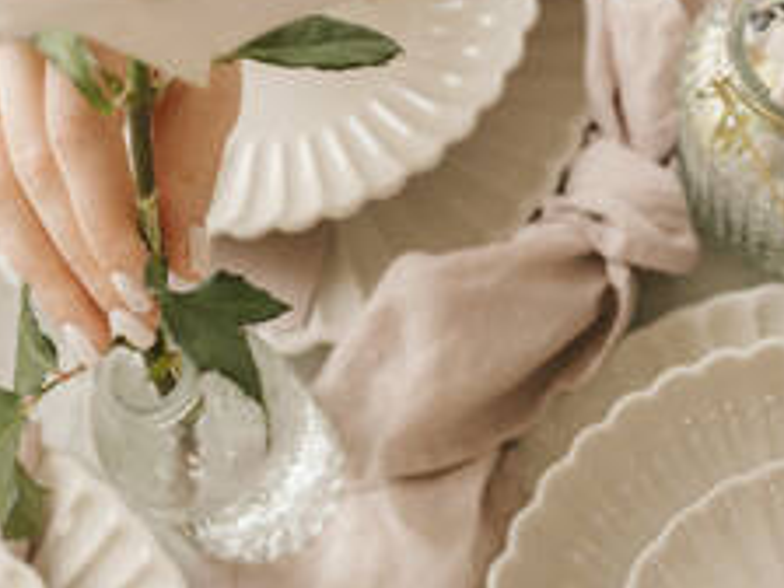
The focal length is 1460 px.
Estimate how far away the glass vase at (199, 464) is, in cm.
56.8
